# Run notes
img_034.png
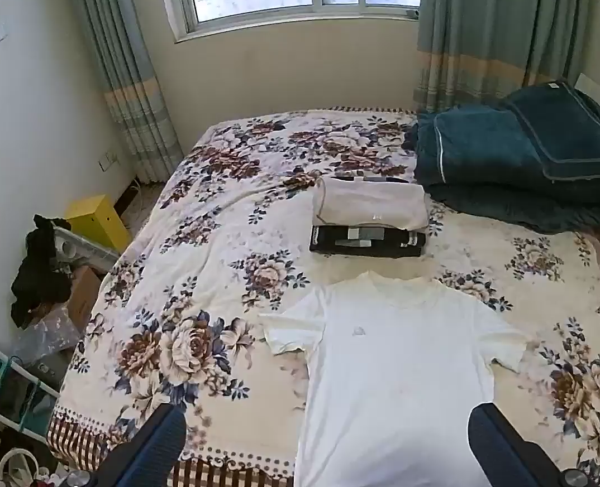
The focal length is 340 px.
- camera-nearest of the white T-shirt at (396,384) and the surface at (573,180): The white T-shirt at (396,384)
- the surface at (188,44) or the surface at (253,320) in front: The surface at (253,320)
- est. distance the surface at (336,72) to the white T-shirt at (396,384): 1.6 metres
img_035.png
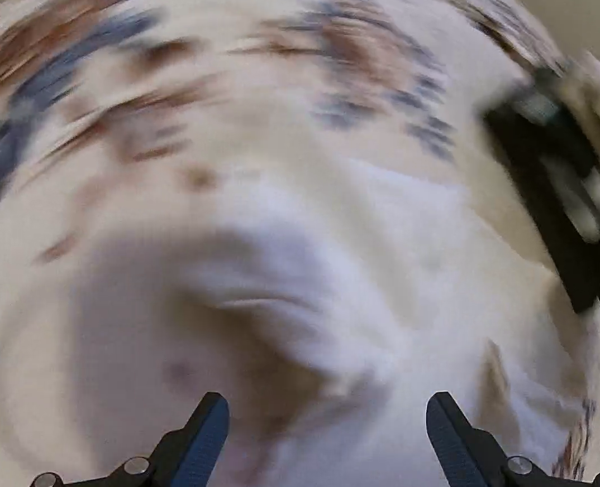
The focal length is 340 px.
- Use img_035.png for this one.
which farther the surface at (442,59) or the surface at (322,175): The surface at (442,59)
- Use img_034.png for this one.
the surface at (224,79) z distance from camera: 1.8 metres
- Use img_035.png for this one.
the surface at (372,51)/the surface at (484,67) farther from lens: The surface at (484,67)
